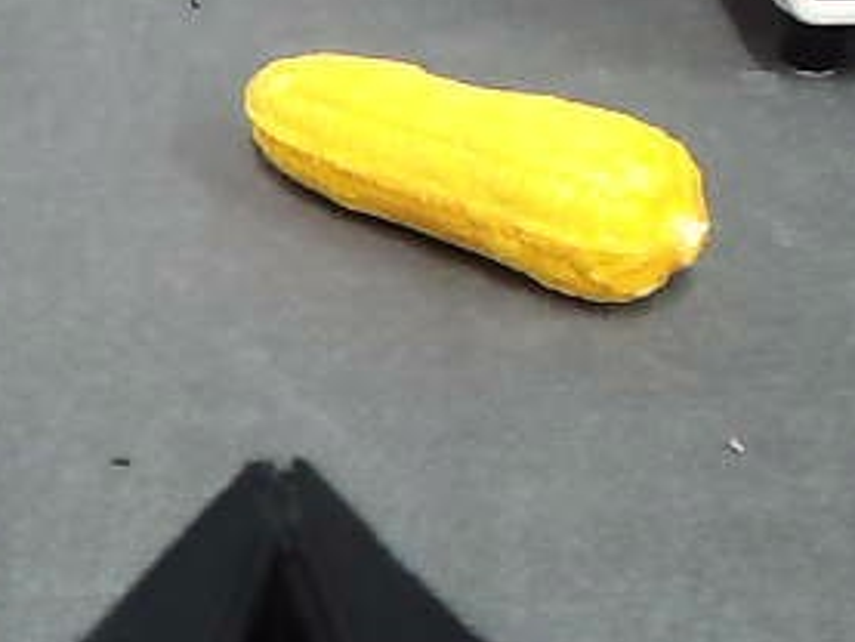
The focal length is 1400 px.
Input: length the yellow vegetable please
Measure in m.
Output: 0.129
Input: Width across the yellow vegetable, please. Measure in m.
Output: 0.040
